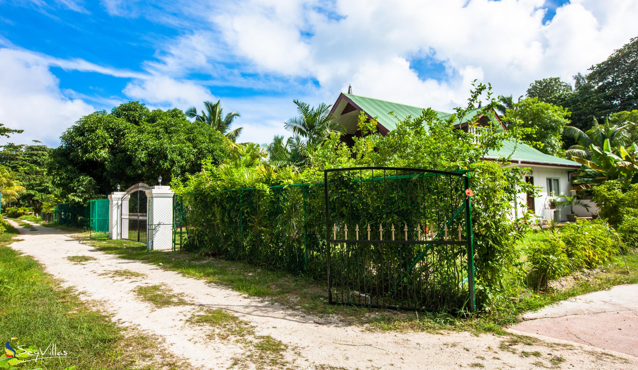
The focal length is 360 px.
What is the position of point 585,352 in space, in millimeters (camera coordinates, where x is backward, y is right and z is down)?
(-3664, 2728, 1719)

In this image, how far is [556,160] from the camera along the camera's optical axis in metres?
18.5

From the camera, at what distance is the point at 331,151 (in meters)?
7.11

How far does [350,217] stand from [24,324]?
14.7 feet

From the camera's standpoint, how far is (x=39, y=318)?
4.81 metres

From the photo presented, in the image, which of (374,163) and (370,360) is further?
(374,163)

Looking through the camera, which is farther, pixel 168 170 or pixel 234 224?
pixel 168 170

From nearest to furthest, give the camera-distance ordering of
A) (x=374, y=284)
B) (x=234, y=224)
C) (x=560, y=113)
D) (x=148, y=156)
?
1. (x=374, y=284)
2. (x=234, y=224)
3. (x=148, y=156)
4. (x=560, y=113)

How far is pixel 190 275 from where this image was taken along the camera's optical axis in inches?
307

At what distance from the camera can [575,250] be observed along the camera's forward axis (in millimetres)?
6672

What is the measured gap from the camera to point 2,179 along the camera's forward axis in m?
34.1

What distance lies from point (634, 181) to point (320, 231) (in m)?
12.8

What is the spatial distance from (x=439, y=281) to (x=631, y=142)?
95.2 feet

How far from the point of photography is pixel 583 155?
76.9 feet

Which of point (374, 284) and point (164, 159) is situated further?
point (164, 159)

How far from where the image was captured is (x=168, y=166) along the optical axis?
1764 cm

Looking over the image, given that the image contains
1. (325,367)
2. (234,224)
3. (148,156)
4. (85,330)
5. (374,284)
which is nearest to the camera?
(325,367)

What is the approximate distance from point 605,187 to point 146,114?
20971mm

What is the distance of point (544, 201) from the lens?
679 inches

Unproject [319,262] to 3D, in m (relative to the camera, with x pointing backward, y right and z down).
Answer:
(-6.76, 0.02, 1.47)

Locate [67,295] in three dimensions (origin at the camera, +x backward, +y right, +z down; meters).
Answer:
(-6.20, -4.36, 1.91)

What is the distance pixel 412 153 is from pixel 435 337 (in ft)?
9.33

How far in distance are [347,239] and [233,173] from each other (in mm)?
5081
